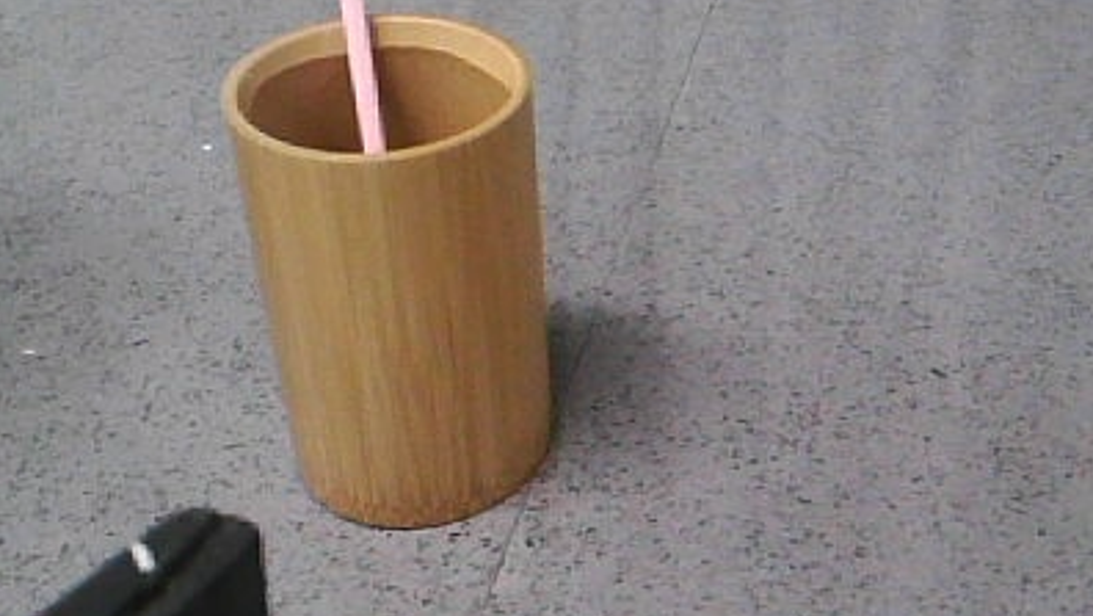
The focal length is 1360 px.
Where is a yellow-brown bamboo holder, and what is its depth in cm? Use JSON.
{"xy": [398, 258], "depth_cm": 34.9}
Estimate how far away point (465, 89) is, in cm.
39.6
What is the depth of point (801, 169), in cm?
57.6
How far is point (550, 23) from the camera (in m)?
0.692
